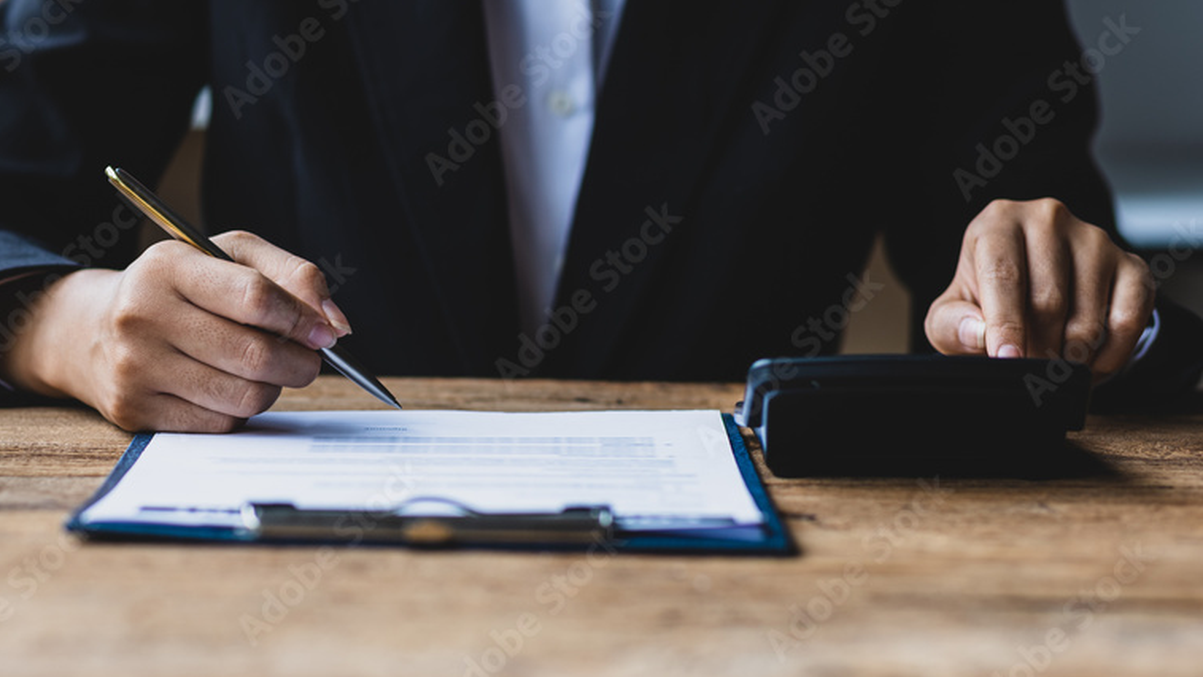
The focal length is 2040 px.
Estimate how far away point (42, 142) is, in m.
1.024
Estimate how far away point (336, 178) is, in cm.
105.6
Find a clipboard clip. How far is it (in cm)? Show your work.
Pixel: (431, 526)
Endpoints: (243, 520), (612, 529)
Apparent size = sqrt((612 - 243)^2 + (529 - 520)^2) = 369 px
Physical size: about 11.1 cm
Distance = focal length * physical size / apparent size = 2040 * 11.1 / 369 = 61.4 cm
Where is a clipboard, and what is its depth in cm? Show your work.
Pixel: (442, 523)
Endpoints: (67, 523), (785, 529)
Apparent size = sqrt((785 - 67)^2 + (529 - 523)^2) = 718 px
Physical size: about 21.6 cm
Distance = focal length * physical size / apparent size = 2040 * 21.6 / 718 = 61.4 cm
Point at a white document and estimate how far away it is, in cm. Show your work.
Pixel: (450, 468)
Endpoints: (88, 510), (736, 463)
Apparent size = sqrt((736 - 88)^2 + (510 - 463)^2) = 650 px
Physical size: about 21.8 cm
Distance = focal length * physical size / apparent size = 2040 * 21.8 / 650 = 68.4 cm
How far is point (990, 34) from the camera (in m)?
1.075
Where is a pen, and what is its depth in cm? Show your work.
Pixel: (213, 250)
Endpoints: (108, 167), (401, 409)
Apparent size = sqrt((401 - 108)^2 + (409 - 167)^2) = 380 px
Physical size: about 14.4 cm
Distance = focal length * physical size / apparent size = 2040 * 14.4 / 380 = 77.3 cm
